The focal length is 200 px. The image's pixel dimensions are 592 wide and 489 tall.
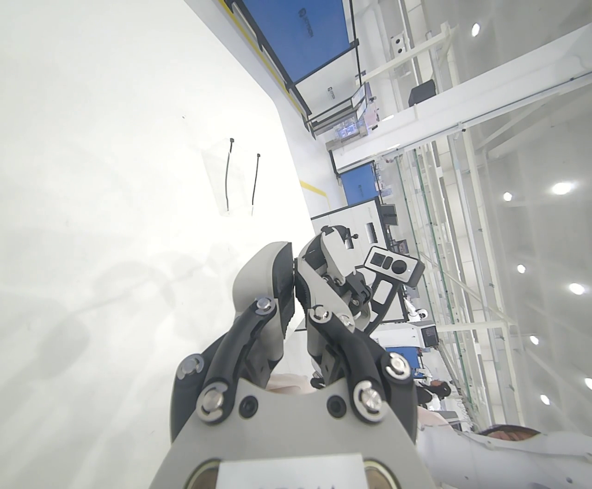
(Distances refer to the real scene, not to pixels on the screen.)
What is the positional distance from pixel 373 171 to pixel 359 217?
2.370m

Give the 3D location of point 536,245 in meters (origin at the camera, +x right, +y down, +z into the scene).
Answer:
(3.606, -0.084, 3.028)

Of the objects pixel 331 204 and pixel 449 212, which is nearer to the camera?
pixel 331 204

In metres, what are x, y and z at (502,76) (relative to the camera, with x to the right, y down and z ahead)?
(2.272, -1.884, 2.225)

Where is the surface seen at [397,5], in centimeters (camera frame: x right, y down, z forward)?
(167.9, -389.7, 328.6)

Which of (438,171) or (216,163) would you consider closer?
(216,163)

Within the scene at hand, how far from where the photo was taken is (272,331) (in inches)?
3.52

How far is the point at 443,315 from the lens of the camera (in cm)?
401.8

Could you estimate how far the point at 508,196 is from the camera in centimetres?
319.0

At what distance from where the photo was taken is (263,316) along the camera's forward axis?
0.086 m

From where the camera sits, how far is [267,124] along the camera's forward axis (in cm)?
48.2

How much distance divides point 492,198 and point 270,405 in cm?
465.6

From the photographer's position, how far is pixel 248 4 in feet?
4.575

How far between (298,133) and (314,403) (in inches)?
90.13

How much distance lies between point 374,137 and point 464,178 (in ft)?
5.921

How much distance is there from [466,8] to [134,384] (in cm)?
515.0

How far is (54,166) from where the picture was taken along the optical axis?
0.463 feet

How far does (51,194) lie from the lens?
13.7 cm

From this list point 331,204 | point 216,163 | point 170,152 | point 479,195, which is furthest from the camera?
point 479,195

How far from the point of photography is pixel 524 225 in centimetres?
310.6

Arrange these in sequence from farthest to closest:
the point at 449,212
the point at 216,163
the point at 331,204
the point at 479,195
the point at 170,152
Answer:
1. the point at 449,212
2. the point at 479,195
3. the point at 331,204
4. the point at 216,163
5. the point at 170,152

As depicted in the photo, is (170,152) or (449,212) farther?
(449,212)

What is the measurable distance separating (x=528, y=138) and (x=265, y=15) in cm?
361.2
